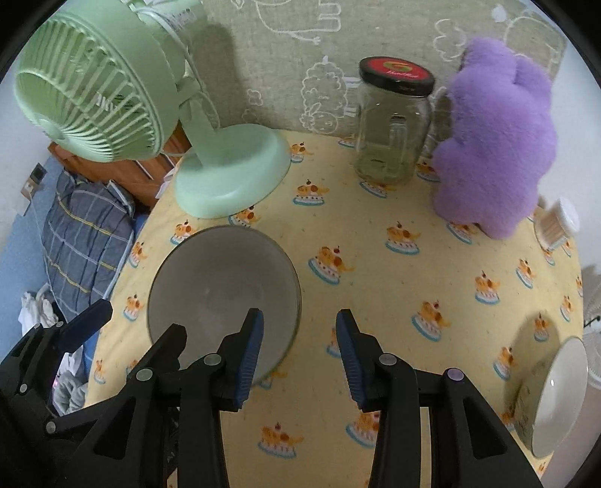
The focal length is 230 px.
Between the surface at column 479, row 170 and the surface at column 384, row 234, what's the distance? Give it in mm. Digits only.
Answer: 123
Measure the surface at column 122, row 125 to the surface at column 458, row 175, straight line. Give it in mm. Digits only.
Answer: 286
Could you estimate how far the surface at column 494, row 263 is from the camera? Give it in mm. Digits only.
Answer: 198
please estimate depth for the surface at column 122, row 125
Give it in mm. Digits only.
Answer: 102
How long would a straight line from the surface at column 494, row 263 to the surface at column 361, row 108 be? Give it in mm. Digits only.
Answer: 225
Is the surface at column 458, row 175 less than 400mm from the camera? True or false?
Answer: True
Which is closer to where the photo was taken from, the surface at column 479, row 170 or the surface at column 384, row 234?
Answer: surface at column 479, row 170
